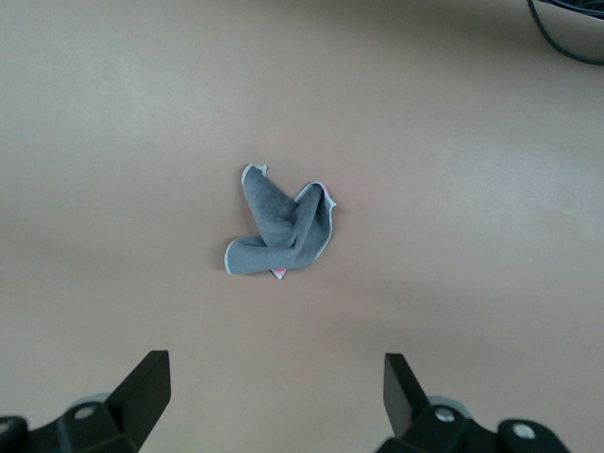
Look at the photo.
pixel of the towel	(280, 231)
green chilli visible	No
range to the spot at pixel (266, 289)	0.59 m
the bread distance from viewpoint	Can't see any bread
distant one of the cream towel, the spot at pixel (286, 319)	Can't see any cream towel
